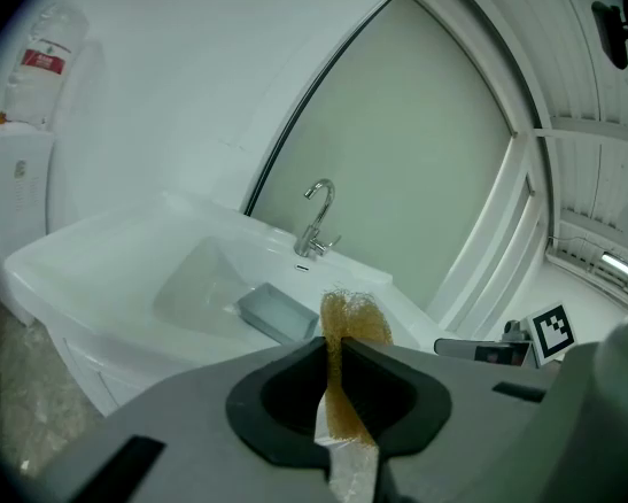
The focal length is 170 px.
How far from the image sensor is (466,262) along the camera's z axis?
1.15 metres

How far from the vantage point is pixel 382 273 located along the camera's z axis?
2.676 ft

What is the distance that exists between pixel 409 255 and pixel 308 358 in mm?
1137

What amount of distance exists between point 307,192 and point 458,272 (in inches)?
58.50

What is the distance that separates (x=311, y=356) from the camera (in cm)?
8.4

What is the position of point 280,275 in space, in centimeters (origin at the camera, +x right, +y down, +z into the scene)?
(-10.8, 7.6, 55.5)

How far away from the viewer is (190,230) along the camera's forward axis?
411mm

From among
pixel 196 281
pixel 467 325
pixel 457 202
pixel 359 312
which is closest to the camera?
pixel 359 312

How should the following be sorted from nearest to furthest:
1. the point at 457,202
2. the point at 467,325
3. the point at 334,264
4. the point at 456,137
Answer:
the point at 334,264
the point at 456,137
the point at 457,202
the point at 467,325

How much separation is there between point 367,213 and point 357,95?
580 millimetres

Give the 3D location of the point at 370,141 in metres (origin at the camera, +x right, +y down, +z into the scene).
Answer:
(0.261, -0.531, 0.726)

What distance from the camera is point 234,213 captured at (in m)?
0.56

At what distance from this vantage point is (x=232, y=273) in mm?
497

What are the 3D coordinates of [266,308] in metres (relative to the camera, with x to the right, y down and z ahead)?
(-0.136, 0.162, 0.479)

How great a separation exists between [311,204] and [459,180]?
1093 millimetres

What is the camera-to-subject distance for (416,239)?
1002mm

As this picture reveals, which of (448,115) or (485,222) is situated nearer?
(448,115)

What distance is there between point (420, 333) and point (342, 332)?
530mm

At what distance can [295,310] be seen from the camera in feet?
1.72

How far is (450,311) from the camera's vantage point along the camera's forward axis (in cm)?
117.6

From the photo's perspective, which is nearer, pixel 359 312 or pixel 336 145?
pixel 359 312

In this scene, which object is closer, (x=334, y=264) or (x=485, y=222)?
(x=334, y=264)

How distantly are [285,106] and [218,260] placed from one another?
52.9 cm
